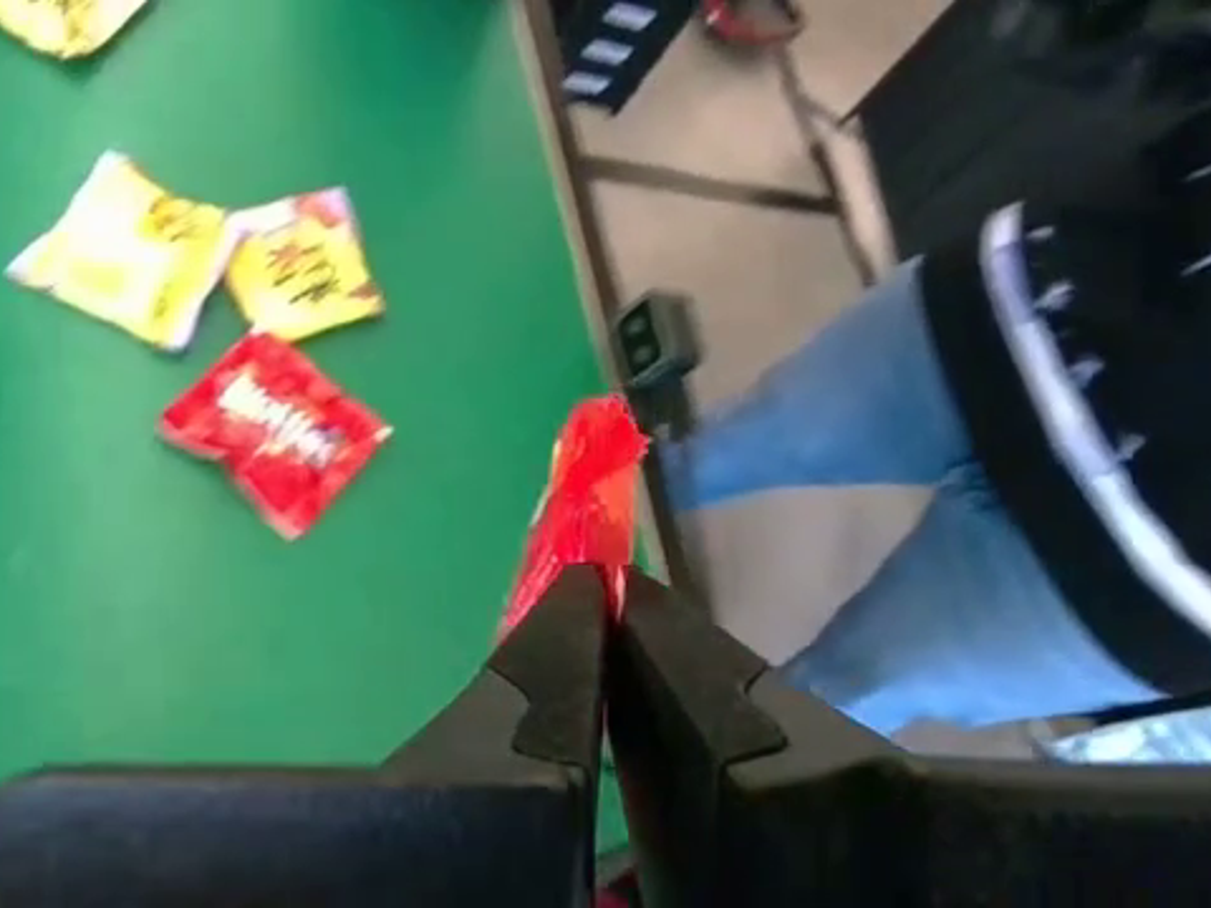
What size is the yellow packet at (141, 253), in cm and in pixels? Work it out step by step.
True span ≈ 7.3 cm
Opposite edges: (64, 216), (210, 286)
Span in pixels = sqrt((210 - 64)^2 + (286 - 216)^2) = 162 px
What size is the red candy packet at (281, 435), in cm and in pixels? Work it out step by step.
True span ≈ 8.2 cm
Opposite edges: (206, 373), (342, 486)
Span in pixels = sqrt((342 - 206)^2 + (486 - 373)^2) = 177 px
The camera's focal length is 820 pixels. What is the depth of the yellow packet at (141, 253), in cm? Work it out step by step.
Depth = focal length * true span / span in pixels = 820 * 7.3 / 162 = 37.0 cm
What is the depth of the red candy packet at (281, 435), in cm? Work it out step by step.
Depth = focal length * true span / span in pixels = 820 * 8.2 / 177 = 38.0 cm
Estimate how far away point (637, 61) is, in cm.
81.1
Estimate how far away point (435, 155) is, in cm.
50.2
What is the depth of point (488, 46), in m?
0.562
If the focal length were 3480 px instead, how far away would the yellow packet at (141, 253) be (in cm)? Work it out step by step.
Depth = focal length * true span / span in pixels = 3480 * 7.3 / 162 = 156.8 cm
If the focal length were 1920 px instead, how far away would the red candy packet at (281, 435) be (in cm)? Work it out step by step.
Depth = focal length * true span / span in pixels = 1920 * 8.2 / 177 = 88.9 cm
